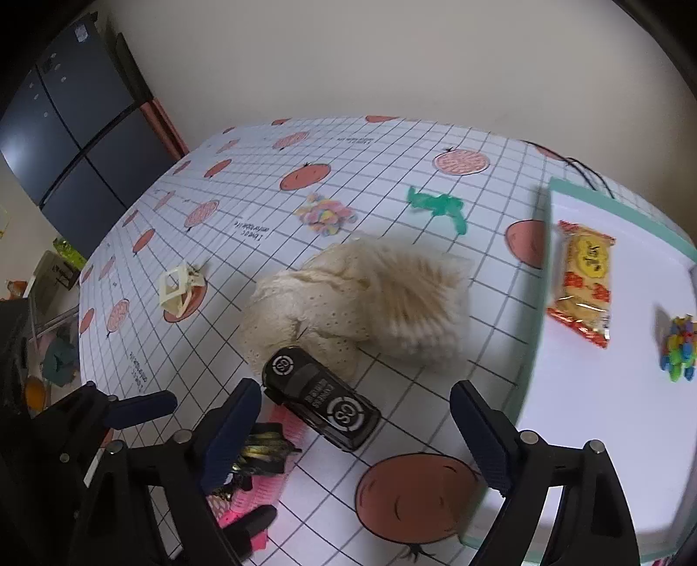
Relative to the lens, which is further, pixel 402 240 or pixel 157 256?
pixel 157 256

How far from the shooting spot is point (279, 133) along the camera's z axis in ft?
1.542

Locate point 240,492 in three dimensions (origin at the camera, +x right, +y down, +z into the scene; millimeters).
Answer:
(-67, 109, 120)

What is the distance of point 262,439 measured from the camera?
12.1 centimetres

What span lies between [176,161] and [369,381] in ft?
6.075

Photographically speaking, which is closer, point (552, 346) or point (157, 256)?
point (552, 346)

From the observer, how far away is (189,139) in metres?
1.079

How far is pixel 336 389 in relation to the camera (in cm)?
13.4

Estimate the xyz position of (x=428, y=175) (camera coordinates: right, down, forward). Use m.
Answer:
(0.083, -0.147, 0.263)

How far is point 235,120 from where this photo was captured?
2.417ft

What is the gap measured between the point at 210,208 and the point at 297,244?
0.224 metres

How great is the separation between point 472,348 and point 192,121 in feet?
4.904

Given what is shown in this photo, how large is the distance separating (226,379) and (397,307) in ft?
0.478

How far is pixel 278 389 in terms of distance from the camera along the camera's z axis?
0.137m

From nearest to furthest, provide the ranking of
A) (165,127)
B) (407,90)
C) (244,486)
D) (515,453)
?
(515,453) → (244,486) → (407,90) → (165,127)

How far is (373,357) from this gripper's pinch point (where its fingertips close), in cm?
4.8

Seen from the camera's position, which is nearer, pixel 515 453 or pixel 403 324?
pixel 515 453

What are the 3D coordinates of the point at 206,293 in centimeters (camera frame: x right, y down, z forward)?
(-15.6, -1.5, 25.4)

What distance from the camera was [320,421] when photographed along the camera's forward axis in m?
0.128

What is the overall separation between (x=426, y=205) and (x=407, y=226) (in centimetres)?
2.6

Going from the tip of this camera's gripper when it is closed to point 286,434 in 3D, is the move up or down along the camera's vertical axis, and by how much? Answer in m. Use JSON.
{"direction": "down", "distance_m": 0.038}

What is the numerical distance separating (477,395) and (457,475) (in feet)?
0.232

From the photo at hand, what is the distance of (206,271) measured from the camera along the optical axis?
274 millimetres

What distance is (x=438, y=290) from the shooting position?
0.156m

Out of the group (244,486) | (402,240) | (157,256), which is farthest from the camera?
(157,256)

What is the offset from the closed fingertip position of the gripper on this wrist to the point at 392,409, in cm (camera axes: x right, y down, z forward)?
(2.2, 2.5, 2.5)

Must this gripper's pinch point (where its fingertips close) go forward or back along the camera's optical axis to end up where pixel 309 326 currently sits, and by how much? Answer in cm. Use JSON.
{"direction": "forward", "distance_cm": 4.4}
